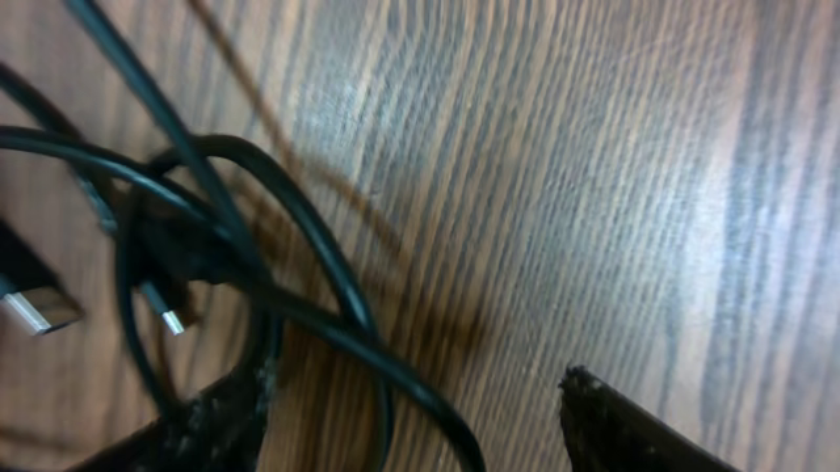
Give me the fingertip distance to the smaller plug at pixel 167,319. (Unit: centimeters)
Approximately 7.6 cm.
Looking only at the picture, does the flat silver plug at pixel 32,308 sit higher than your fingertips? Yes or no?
Yes.
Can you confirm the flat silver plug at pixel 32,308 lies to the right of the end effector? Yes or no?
No.
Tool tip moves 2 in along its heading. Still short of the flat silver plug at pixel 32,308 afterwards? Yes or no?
No.
